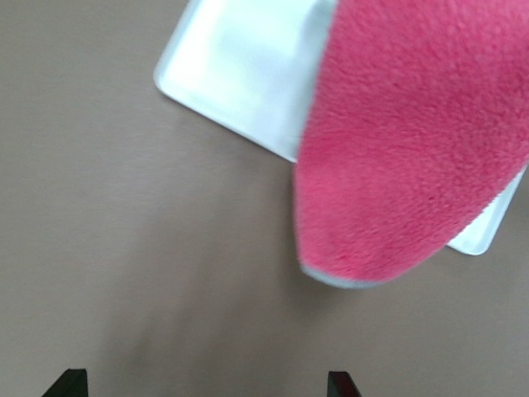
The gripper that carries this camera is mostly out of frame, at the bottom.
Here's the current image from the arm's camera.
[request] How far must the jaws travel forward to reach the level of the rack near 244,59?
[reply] 9.9 centimetres.
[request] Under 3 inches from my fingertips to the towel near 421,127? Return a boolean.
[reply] False
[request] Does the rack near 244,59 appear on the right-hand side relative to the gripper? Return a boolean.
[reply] True
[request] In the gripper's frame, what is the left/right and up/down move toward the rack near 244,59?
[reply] 1.6 centimetres to the right; 15.7 centimetres up.
